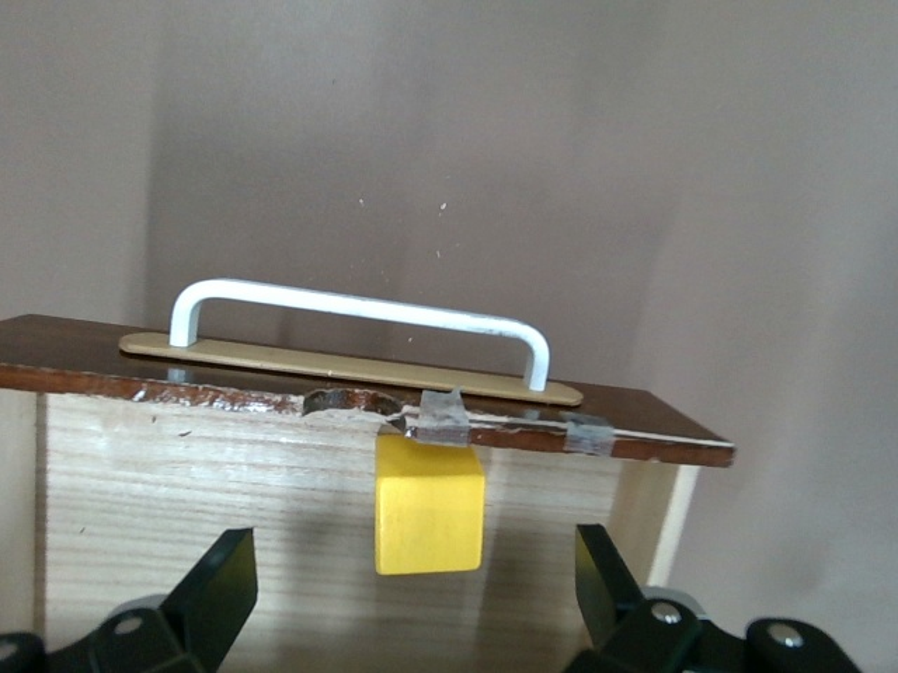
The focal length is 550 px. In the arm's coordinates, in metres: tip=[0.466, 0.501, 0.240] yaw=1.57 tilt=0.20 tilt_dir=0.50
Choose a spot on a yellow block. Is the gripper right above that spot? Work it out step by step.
Yellow block: pixel (431, 487)
Where the gripper would land: (402, 328)
Gap right in the picture ≈ 0.009 m
Gap up in the picture ≈ -0.026 m
Picture right, in the arm's axes = (cos(yaw), sin(yaw)) = (cos(1.57), sin(1.57)) = (0.001, 1.000)
Picture up, in the arm's axes = (-sin(yaw), cos(yaw)) = (-1.000, 0.001)
Move = gap right * picture right + gap up * picture up = 0.009 * (0.001, 1.000) + (-0.026) * (-1.000, 0.001) = (0.026, 0.009) m
Target = tip + move = (0.466, 0.501) + (0.026, 0.009) = (0.492, 0.510) m
Length of the move = sqrt(0.026^2 + 0.009^2) = 0.028 m
Lined up (within 0.02 m)? 0.028 >= 0.02, so no
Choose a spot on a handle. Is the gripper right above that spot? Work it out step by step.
Handle: pixel (219, 288)
Where the gripper would land: (402, 328)
Gap right in the picture ≈ -0.076 m
Gap up in the picture ≈ 0.061 m
Picture right, in the arm's axes = (cos(yaw), sin(yaw)) = (cos(1.57), sin(1.57)) = (0.001, 1.000)
Picture up, in the arm's axes = (-sin(yaw), cos(yaw)) = (-1.000, 0.001)
Move = gap right * picture right + gap up * picture up = -0.076 * (0.001, 1.000) + 0.061 * (-1.000, 0.001) = (-0.061, -0.076) m
Target = tip + move = (0.466, 0.501) + (-0.061, -0.076) = (0.405, 0.425) m
Length of the move = sqrt((-0.061)^2 + (-0.076)^2) = 0.097 m
Lined up (within 0.02 m)? 0.097 >= 0.02, so no
